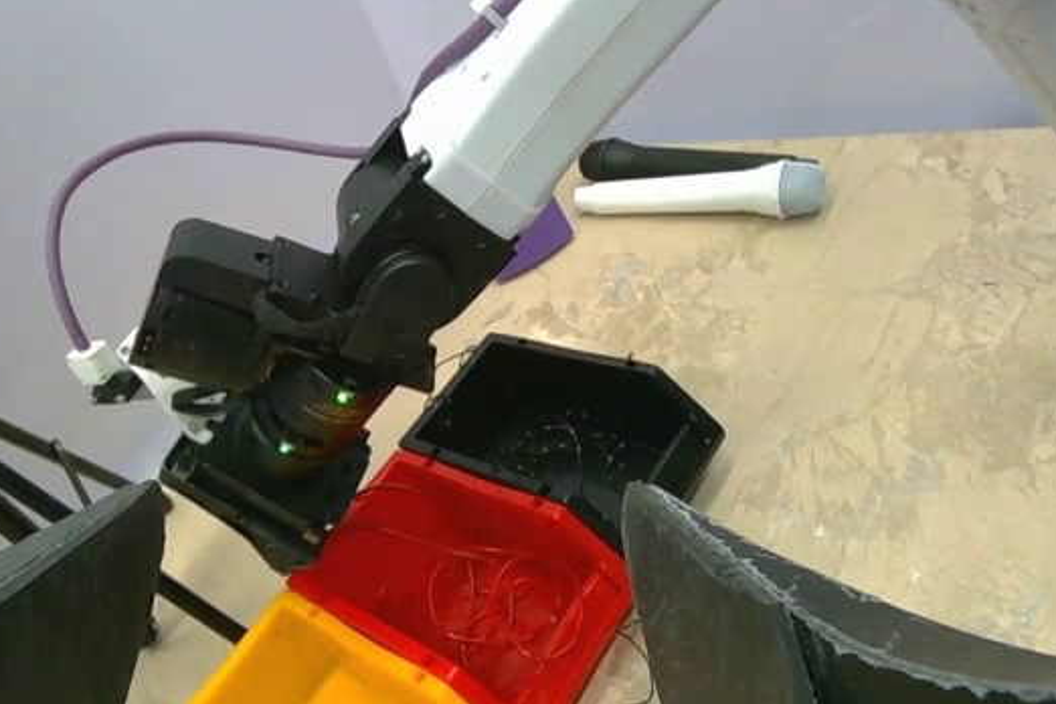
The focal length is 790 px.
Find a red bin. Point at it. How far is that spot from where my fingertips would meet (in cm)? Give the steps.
Where the fingertips would meet: pixel (389, 503), depth ≈ 14.8 cm
Red bin: pixel (472, 577), depth ≈ 54.0 cm
Ahead = object depth - fingertip depth = 54.0 - 14.8 = 39.2 cm
Right of the fingertips ≈ 3.5 cm
Down from the fingertips ≈ 11.6 cm
Distance = √(ahead² + right² + down²) = √(39.2² + 3.5² + 11.6²) = 41.0 cm
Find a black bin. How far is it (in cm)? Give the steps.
Pixel: (563, 425)
Opposite edges: (458, 373), (695, 487)
Size in pixels = √((695 - 458)² + (487 - 373)²) = 263 px
True size ≈ 18.3 cm
Depth = focal length · true size / size in pixels = 790 · 18.3 / 263 = 55.0 cm
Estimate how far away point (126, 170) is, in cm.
75.6
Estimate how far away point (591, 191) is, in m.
0.79
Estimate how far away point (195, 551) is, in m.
0.67
